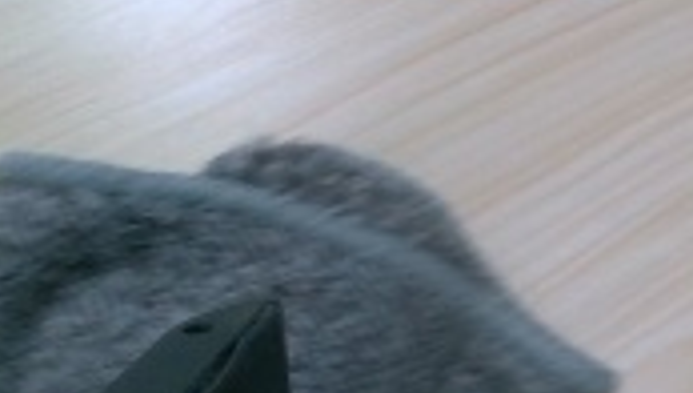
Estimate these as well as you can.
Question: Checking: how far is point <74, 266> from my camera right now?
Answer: 149 millimeters

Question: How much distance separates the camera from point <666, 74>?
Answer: 245 millimeters

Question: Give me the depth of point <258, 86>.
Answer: 246 millimeters

